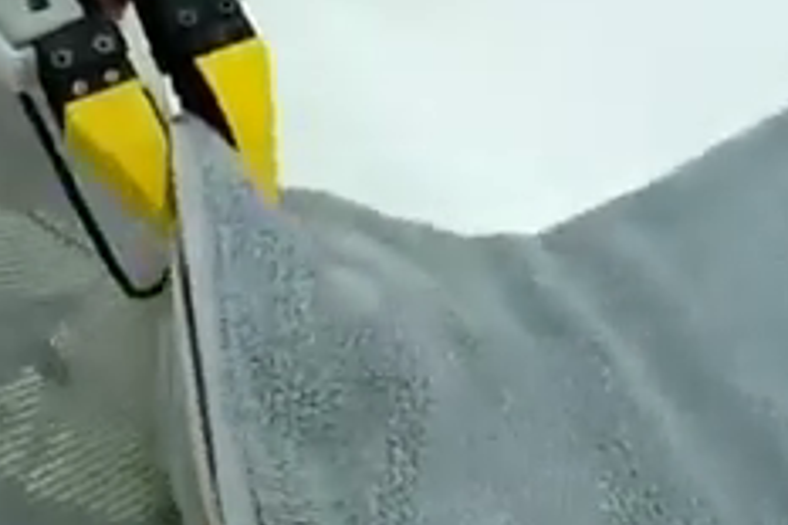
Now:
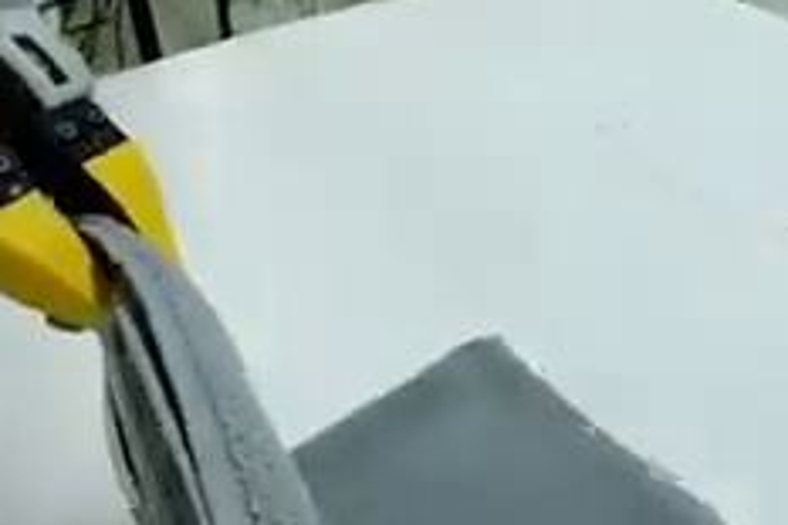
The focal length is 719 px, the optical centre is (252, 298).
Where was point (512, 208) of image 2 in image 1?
out of view
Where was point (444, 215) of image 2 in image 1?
out of view
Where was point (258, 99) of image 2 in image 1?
out of view
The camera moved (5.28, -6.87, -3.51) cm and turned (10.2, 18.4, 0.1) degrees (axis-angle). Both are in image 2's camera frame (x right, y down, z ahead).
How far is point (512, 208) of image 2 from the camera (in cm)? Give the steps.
In image 1: out of view, so can't triangulate
Depth ≈ 49.9 cm
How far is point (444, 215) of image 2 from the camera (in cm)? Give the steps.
In image 1: out of view, so can't triangulate
Depth ≈ 50.4 cm
